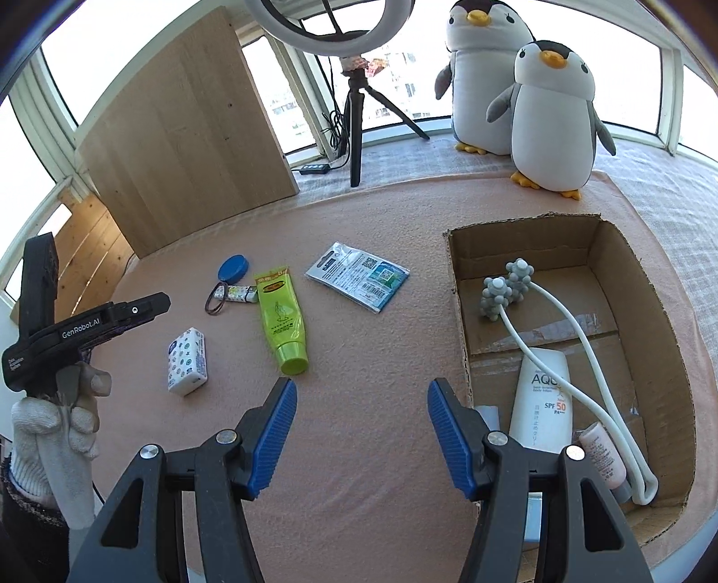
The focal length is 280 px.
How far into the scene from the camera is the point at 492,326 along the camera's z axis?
21.6cm

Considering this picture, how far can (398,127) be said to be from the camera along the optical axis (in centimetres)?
49.8

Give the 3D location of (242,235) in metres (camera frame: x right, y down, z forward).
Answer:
(-0.202, -0.100, 0.451)

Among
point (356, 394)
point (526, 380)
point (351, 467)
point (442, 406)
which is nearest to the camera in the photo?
point (442, 406)

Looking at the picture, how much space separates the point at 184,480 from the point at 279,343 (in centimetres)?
19.9

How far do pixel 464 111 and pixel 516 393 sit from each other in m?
0.411

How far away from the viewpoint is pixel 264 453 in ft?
0.233

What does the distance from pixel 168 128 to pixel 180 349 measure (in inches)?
16.87

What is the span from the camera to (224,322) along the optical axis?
330mm

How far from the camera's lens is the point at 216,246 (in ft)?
1.520

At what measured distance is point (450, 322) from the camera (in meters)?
0.238

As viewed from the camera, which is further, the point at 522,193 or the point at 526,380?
the point at 522,193

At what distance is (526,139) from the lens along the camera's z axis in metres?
0.261

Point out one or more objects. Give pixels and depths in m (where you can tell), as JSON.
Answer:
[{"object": "cardboard box", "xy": [627, 253]}, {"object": "small pink tube", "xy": [603, 454]}, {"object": "sunscreen bottle", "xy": [542, 399], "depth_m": 0.147}, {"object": "white roller massager", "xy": [585, 340], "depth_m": 0.152}]

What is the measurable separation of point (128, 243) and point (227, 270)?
1.998 feet

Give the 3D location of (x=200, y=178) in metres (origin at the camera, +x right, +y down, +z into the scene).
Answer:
(-0.315, -0.230, 0.457)

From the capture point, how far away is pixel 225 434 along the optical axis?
0.234 feet

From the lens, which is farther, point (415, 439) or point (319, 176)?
point (319, 176)
